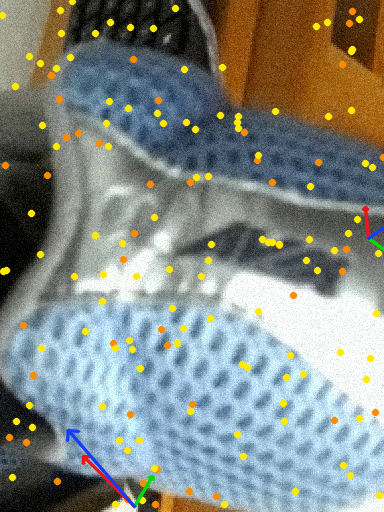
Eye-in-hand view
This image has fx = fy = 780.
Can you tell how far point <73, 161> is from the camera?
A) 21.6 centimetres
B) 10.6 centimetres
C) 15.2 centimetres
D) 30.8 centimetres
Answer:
B) 10.6 centimetres
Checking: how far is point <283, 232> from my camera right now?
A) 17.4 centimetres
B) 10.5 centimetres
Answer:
B) 10.5 centimetres
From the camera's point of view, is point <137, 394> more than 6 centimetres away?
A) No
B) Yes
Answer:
B) Yes
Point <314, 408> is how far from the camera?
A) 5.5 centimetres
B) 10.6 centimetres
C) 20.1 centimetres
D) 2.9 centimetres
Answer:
B) 10.6 centimetres
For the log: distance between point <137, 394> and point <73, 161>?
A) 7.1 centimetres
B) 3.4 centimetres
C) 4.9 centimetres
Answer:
B) 3.4 centimetres
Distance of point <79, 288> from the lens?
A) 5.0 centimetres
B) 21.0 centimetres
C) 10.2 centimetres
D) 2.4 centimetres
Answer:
C) 10.2 centimetres
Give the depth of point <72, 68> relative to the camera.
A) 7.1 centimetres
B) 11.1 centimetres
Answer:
B) 11.1 centimetres
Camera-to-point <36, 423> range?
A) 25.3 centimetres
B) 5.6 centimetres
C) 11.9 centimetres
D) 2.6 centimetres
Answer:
C) 11.9 centimetres
